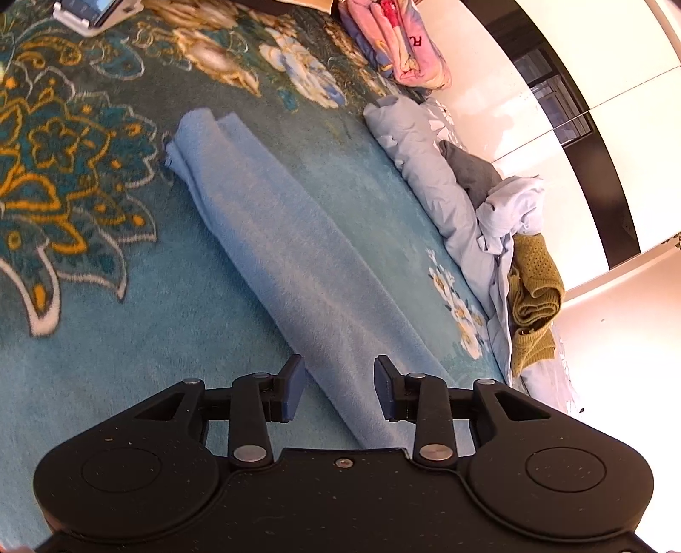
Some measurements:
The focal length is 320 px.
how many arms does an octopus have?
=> eight
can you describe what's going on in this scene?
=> a black two-fingered gripper is over a long strip of light blue cloth lying on a teal floral surface. a pile of fabric and clothes sits off to the right, next to glossy white panels with a dark curved band. there's also a pink bundle of fabric near the top and a phone-like device in the top left corner.
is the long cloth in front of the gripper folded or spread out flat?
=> folded into a long strip
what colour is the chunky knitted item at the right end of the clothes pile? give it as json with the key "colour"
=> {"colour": "olive green"}
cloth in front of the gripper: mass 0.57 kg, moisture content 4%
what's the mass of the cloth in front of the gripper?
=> 0.57 kg
Say whether the point at (106, 340) is located less than 3 in from the camera that shot this. Reply YES or NO.
=> NO
